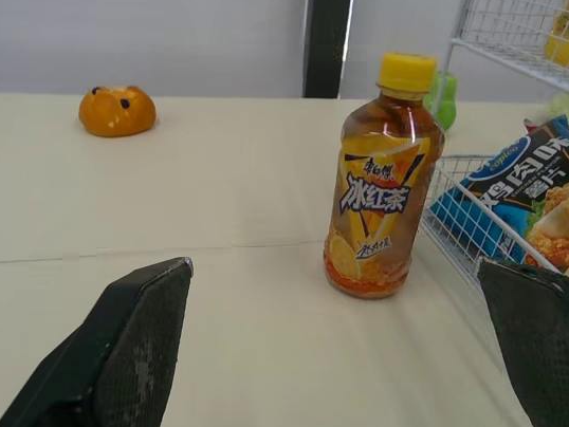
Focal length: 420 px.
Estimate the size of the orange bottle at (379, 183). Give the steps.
Actual span ~ 15.3 cm
Edges: (349, 293), (416, 55)
Span in the image = sqrt((416 - 349)**2 + (293 - 55)**2) = 247 px
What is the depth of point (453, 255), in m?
0.335
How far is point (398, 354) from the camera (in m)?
0.251
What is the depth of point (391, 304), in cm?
28.6
